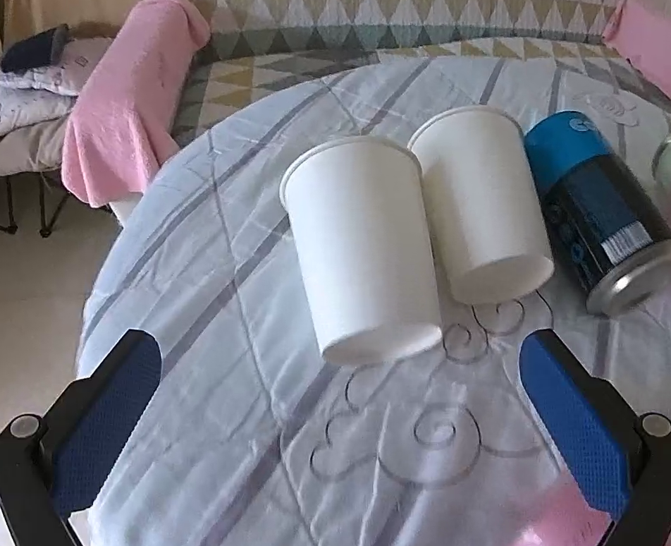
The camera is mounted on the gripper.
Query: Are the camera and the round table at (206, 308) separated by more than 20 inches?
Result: no
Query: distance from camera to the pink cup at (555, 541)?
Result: Looks like 4.3 inches.
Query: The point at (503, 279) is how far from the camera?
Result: Approximately 7.7 inches.
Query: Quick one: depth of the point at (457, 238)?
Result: Depth: 7.6 inches.
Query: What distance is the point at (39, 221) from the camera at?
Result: 47.9 inches from the camera.
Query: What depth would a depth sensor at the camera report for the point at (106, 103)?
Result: Estimated at 24.5 inches.
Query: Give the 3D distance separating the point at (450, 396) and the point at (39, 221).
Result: Just about 58.5 inches.
